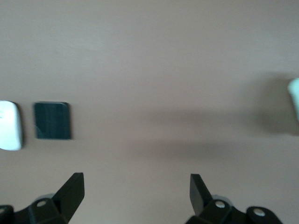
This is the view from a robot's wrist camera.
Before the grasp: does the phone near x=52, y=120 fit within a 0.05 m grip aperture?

Nope.

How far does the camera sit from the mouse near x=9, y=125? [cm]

About 38.8 cm.

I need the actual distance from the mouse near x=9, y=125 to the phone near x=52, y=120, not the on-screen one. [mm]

About 92 mm.

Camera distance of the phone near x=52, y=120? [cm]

About 39.1 cm.

